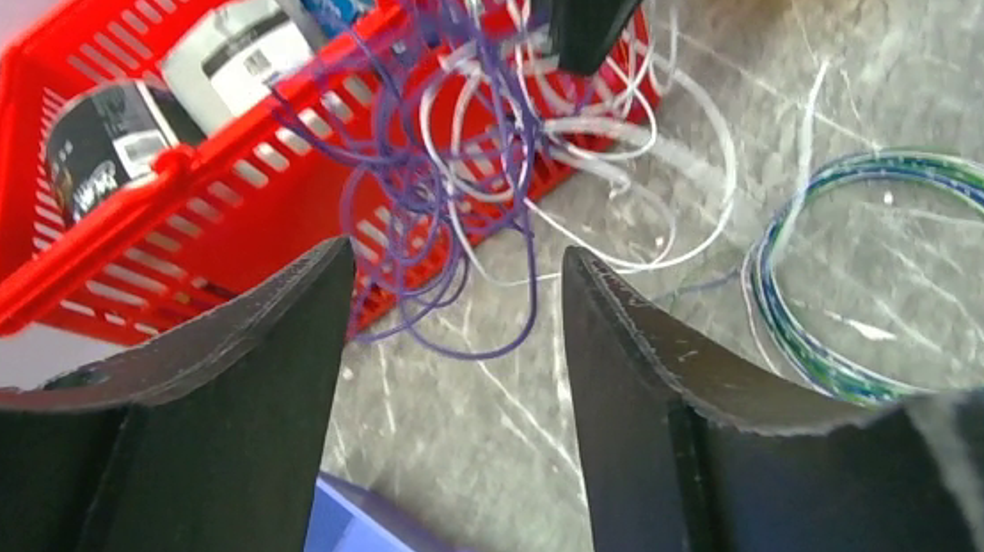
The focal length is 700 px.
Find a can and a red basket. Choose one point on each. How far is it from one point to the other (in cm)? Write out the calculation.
Can: at (107, 137), depth ~ 40.5 cm
Red basket: at (238, 205), depth ~ 40.1 cm
Difference in the image plane ~ 8.8 cm
Depth difference = 40.5 - 40.1 = 0.4 cm
Straight-line distance = sqrt(difference in the image plane**2 + depth difference**2) = sqrt(8.8**2 + 0.4**2) = 8.8 cm
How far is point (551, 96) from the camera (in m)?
0.467
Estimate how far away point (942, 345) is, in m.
0.370
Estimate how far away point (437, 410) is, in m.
0.486
